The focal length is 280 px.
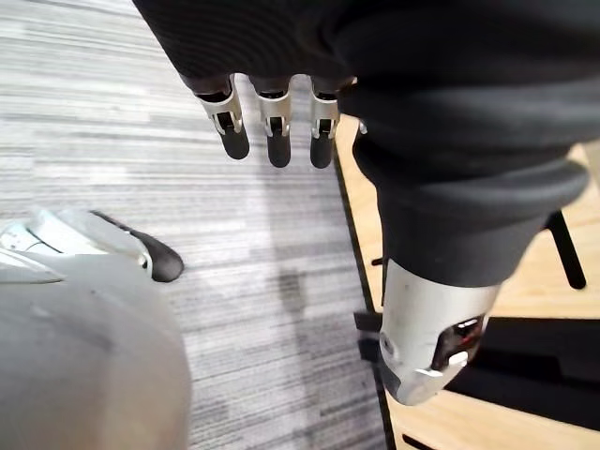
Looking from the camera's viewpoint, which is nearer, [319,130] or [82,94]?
[319,130]

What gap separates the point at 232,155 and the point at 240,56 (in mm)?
103

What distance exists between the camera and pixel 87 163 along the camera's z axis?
0.58 metres

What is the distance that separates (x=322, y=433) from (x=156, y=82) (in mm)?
890

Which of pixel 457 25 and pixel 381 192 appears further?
pixel 381 192

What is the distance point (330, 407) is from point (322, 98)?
2.223 ft

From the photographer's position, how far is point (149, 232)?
0.59 metres

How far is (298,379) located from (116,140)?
2.146ft

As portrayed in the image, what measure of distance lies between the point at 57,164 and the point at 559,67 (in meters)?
0.76

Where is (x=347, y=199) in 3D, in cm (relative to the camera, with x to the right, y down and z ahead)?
(10.9, -9.5, 78.0)

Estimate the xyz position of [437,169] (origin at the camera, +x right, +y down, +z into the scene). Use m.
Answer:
(0.027, -0.014, 0.060)

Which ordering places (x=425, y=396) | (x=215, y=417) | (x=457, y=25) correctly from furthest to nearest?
1. (x=215, y=417)
2. (x=425, y=396)
3. (x=457, y=25)

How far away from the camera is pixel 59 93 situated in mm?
598

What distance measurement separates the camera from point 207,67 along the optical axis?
87mm

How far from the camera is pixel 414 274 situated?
83mm

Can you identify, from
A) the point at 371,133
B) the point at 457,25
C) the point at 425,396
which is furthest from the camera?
the point at 425,396

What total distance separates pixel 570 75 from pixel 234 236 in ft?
2.09

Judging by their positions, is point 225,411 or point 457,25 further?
point 225,411

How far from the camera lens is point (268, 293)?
0.65 meters

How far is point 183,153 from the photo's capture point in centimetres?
65.3

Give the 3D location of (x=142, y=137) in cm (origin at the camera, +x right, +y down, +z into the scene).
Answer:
(-36.7, -21.4, 63.2)

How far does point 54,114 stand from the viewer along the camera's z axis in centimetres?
58.5

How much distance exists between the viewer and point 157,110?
2.160 ft
